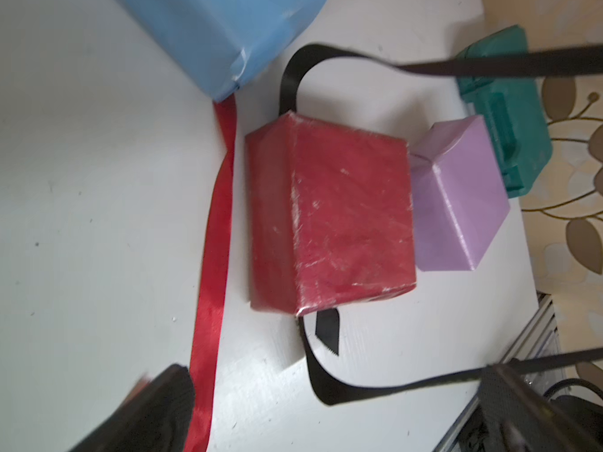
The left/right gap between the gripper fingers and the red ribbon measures 0.098m left.
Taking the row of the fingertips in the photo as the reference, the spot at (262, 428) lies below it.
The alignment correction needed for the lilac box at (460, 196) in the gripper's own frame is 0.132m right and 0.046m down.
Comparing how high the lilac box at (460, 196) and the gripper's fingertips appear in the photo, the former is higher.
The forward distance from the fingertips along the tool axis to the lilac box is 0.234m.
